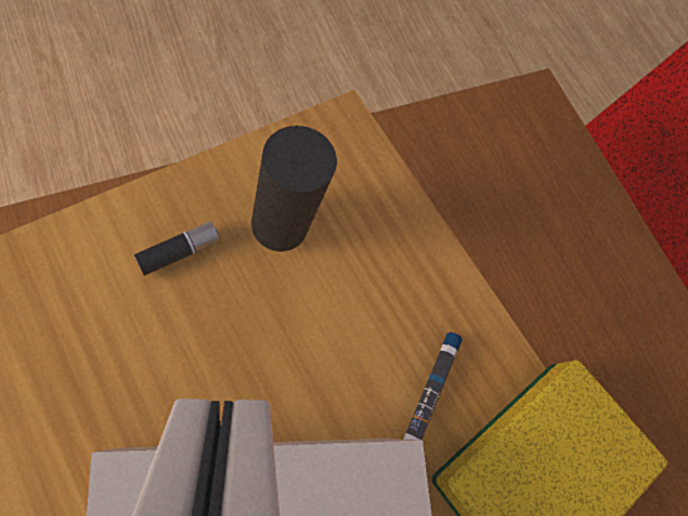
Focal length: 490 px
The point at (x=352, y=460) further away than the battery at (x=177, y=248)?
no
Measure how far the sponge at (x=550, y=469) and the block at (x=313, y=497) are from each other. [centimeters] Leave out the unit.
13.9
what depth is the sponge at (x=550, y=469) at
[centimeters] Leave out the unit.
28.1
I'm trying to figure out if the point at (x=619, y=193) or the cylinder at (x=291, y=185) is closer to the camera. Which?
cylinder at (x=291, y=185)
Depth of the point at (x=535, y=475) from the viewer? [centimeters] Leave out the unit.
27.8
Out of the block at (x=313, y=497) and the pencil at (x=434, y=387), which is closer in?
block
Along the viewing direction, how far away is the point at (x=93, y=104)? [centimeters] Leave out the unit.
112.7
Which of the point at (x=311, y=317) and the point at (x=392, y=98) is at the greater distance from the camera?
point at (x=392, y=98)
